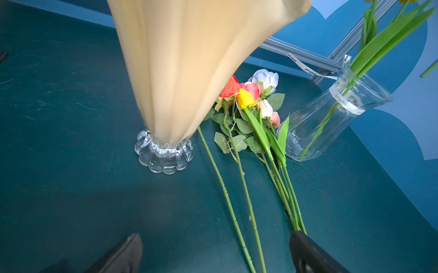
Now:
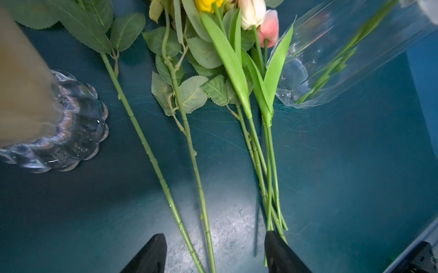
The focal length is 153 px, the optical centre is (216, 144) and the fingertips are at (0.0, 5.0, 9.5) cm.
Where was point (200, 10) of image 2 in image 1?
[241, 108]
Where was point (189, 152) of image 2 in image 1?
[240, 172]
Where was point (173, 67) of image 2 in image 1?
[230, 129]
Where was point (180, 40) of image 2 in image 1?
[233, 118]
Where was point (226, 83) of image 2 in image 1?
[255, 141]
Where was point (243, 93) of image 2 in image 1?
[267, 146]
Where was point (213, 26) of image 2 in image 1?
[250, 113]
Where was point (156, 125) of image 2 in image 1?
[217, 159]
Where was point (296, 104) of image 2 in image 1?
[298, 157]
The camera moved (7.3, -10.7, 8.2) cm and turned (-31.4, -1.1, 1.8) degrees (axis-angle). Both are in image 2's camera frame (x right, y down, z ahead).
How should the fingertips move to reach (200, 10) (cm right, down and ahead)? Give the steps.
Same point in image 1: (241, 108)
Lens distortion: small
Corrected for the turn = (241, 108) rotated by (31.4, 1.1, -1.8) degrees = (251, -9)
Disparity in x = 251 - 200 = 51 px
Pixels from centre = 251 - 216 = 35 px
Depth = (focal length * move right - pixels from centre * move ahead) / disparity = (153 * 7.3 - 35 * 8.2) / 51 = (1116.9 - 287) / 51 = 829.9 / 51 = 16.3 cm
Right of the camera ≈ -1.6 cm
Down from the camera ≈ -13.4 cm
From the fingertips = (right, down, depth) - fingertips = (-1.6, -13.4, 16.3) - (0.0, 5.0, 9.5) = (-1.6, -18.4, 6.8) cm
Between the fingers? no
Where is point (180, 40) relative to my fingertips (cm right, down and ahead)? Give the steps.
Same point in image 1: (233, 118)
Lens distortion: small
Corrected for the turn = (233, 118) rotated by (31.4, 1.1, -1.8) degrees = (239, 10)
Disparity in x = 239 - 180 = 59 px
Pixels from centre = 239 - 216 = 23 px
Depth = (focal length * move right - pixels from centre * move ahead) / disparity = (153 * 7.3 - 23 * 8.2) / 59 = (1116.9 - 188.6) / 59 = 928.3 / 59 = 15.7 cm
Right of the camera ≈ -3.7 cm
Down from the camera ≈ -10.0 cm
From the fingertips = (right, down, depth) - fingertips = (-3.7, -10.0, 15.7) - (0.0, 5.0, 9.5) = (-3.7, -15.0, 6.2) cm
Between the fingers? no
